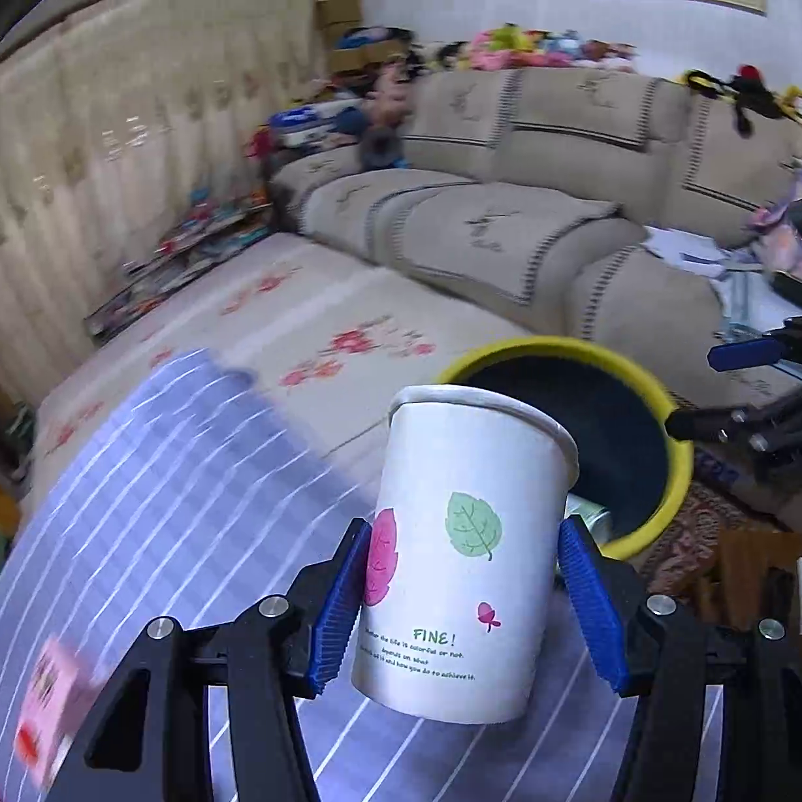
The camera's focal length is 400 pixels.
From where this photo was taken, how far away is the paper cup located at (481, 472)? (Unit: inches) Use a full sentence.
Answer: The paper cup located at (481, 472) is at a depth of 4 inches.
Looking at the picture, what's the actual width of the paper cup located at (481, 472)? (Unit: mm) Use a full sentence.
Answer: In reality, the paper cup located at (481, 472) is 47 millimetres wide.
